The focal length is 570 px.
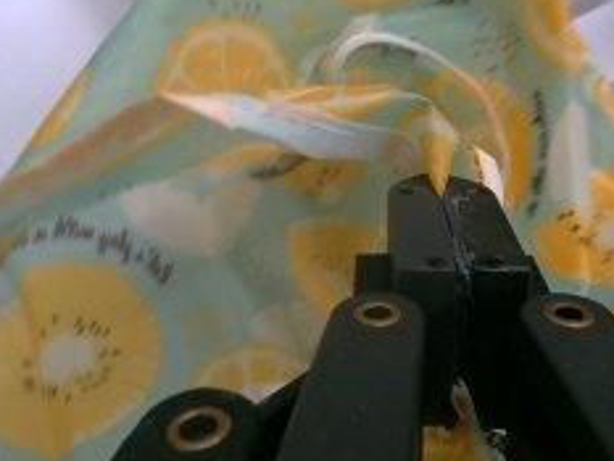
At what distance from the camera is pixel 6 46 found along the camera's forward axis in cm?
22.6

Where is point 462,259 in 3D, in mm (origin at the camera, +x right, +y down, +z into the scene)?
(24, 4, 86)

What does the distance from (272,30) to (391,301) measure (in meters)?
0.102

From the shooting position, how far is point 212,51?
14.9 centimetres

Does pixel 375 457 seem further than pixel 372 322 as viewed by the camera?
No

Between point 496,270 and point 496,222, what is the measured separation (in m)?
0.015

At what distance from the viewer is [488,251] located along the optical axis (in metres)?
0.086

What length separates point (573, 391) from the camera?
58 mm

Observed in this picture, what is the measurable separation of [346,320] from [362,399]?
15 millimetres

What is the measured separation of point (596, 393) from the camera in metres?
0.058

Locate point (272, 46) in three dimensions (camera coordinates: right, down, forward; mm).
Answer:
(-9, -50, 156)

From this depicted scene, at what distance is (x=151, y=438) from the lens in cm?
6.0

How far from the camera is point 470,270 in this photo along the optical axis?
8.2 centimetres

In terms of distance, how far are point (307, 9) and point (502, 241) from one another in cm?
9.6

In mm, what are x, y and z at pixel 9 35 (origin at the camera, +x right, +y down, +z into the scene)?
(-111, -74, 229)

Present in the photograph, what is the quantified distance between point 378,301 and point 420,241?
0.052 feet

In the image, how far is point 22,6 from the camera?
0.236 meters

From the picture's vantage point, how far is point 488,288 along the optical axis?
0.082m
